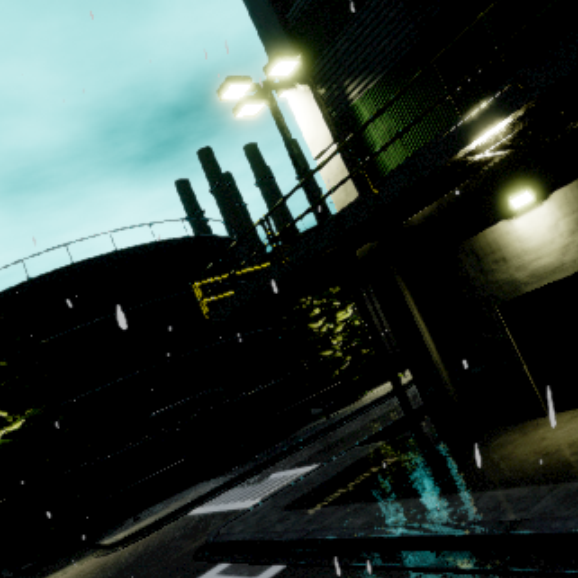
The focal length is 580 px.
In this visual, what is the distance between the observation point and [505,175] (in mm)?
10424

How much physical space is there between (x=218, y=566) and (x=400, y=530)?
18.7 feet

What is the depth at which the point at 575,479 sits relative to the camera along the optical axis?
743 cm

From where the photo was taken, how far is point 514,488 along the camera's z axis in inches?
322

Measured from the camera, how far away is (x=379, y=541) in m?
8.97

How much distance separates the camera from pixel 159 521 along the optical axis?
72.8 ft

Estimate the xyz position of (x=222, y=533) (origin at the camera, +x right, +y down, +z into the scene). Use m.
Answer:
(-1.49, 5.84, 14.48)

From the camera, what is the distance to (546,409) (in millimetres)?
11098

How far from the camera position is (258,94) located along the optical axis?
14.9 metres

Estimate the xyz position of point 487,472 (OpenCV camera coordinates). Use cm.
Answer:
(337, 305, 948)

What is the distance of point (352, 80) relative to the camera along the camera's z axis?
1291cm

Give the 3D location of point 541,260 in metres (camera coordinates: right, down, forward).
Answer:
(4.76, -0.57, 10.28)

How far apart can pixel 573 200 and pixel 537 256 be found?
129 centimetres

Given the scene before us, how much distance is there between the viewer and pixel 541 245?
33.5 ft

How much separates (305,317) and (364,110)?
2400 cm
